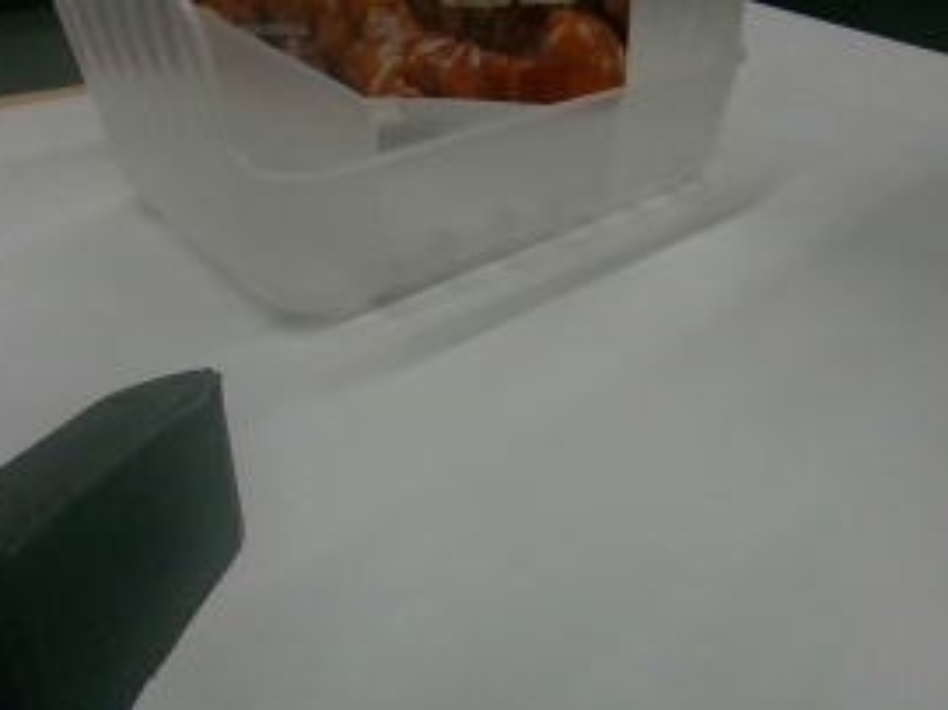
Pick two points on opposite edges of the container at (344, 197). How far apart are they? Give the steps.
Real span ≈ 23.0 cm
Edges: (120, 159), (704, 159)
Apparent span = 704 - 120 = 584 px
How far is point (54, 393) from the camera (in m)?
0.199
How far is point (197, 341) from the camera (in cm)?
22.2
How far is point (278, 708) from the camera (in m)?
0.137
